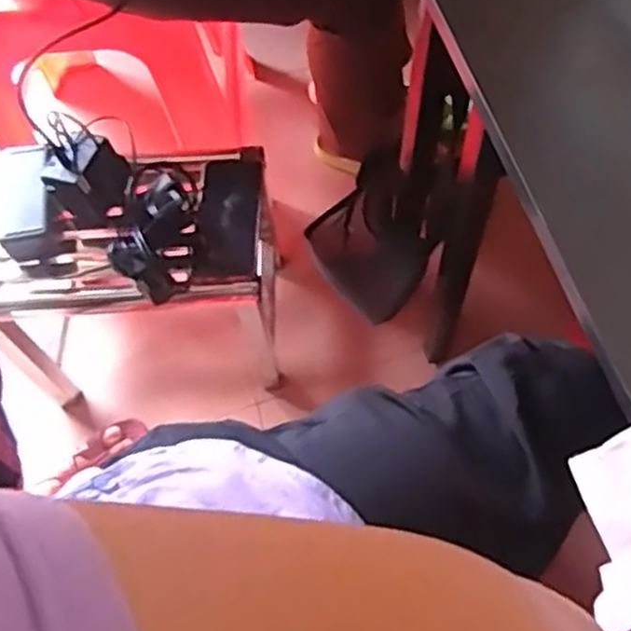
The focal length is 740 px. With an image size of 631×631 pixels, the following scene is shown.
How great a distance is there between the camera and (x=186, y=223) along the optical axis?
880 mm

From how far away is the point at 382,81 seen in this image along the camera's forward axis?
38.13 inches

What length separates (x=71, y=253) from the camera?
0.897m

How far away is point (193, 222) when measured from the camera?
0.886 metres

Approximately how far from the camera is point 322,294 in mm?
1221

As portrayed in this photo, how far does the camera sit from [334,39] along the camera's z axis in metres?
0.912

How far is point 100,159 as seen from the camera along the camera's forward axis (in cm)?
85.6

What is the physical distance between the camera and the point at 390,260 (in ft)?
2.909

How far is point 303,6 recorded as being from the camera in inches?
34.06

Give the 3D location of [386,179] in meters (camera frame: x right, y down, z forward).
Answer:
(0.097, -0.187, 0.973)
